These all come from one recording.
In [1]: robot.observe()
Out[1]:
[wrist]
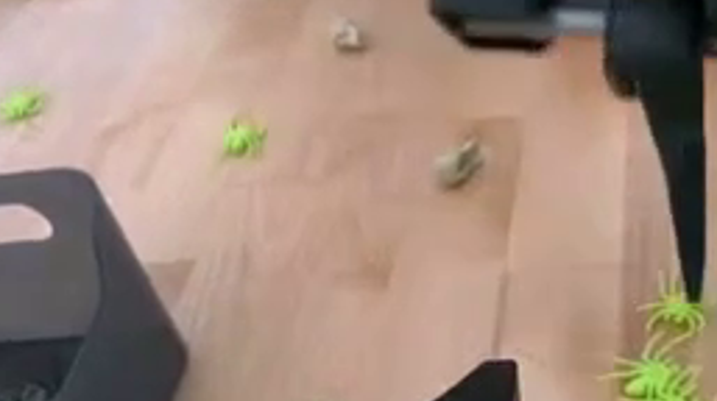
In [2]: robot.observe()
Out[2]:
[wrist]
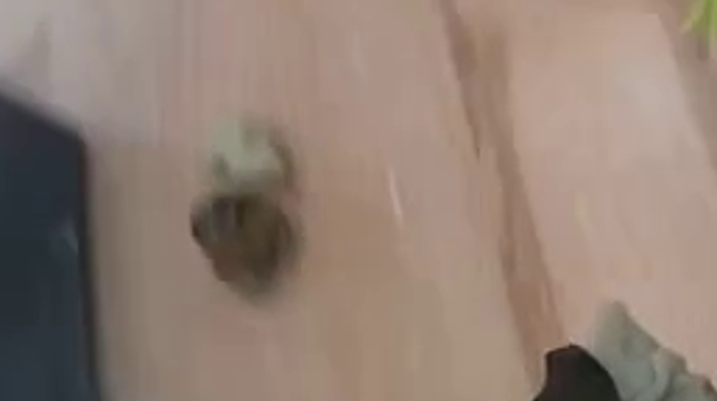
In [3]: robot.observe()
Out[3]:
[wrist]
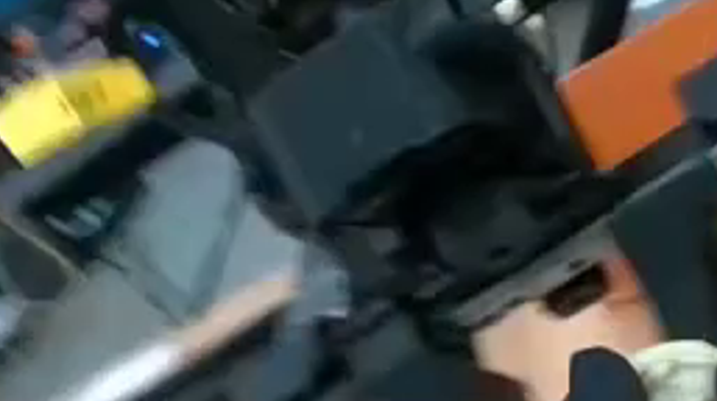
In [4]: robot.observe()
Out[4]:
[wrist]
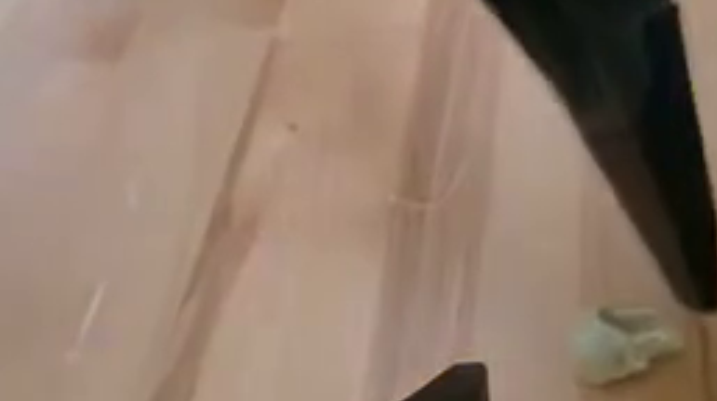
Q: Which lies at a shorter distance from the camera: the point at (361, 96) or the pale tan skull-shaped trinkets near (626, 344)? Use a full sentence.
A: For the point at (361, 96) versus the pale tan skull-shaped trinkets near (626, 344), closer to the camera is the pale tan skull-shaped trinkets near (626, 344).
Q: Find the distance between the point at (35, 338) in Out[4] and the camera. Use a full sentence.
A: From where the picture was taken, the point at (35, 338) in Out[4] is about 23.1 centimetres away.
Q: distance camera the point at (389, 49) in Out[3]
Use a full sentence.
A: The distance between the lens and the point at (389, 49) in Out[3] is 19.8 centimetres.
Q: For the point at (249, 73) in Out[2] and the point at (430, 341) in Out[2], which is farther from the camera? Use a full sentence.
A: Out of the point at (249, 73) in Out[2] and the point at (430, 341) in Out[2], the one further from the camera is the point at (249, 73) in Out[2].
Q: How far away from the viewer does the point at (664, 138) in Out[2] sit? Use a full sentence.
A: The picture puts the point at (664, 138) in Out[2] at a depth of 16.8 centimetres.
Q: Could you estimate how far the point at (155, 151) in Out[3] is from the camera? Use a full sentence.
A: The point at (155, 151) in Out[3] lies at roughly 101.2 centimetres from the camera.
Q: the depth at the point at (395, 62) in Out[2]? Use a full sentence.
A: The point at (395, 62) in Out[2] lies at roughly 22.1 centimetres from the camera.
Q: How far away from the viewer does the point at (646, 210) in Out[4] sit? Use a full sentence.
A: Measured from the camera, the point at (646, 210) in Out[4] is 14.7 centimetres away.
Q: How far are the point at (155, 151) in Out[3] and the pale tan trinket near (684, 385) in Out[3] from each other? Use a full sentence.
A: Measured point to point, the point at (155, 151) in Out[3] and the pale tan trinket near (684, 385) in Out[3] are 95.2 centimetres apart.
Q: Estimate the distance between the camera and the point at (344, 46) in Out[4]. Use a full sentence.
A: Looking through the camera, the point at (344, 46) in Out[4] is about 28.2 centimetres away.
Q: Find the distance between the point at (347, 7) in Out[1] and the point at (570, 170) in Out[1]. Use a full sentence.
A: A straight line from the point at (347, 7) in Out[1] to the point at (570, 170) in Out[1] would be 20.8 centimetres long.
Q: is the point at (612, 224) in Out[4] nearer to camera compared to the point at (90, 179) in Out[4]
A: yes
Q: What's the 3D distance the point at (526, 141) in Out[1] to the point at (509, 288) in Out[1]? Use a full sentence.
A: Going straight from the point at (526, 141) in Out[1] to the point at (509, 288) in Out[1] covers 8.7 centimetres.
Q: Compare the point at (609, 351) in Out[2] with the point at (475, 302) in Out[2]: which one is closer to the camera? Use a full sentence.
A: Looking at the point at (609, 351) in Out[2] and the point at (475, 302) in Out[2], what sits nearer the lens is the point at (609, 351) in Out[2].
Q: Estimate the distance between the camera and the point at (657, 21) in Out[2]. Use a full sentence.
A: The point at (657, 21) in Out[2] appears at a camera distance of 17.7 centimetres.
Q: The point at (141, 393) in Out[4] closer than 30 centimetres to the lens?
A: yes
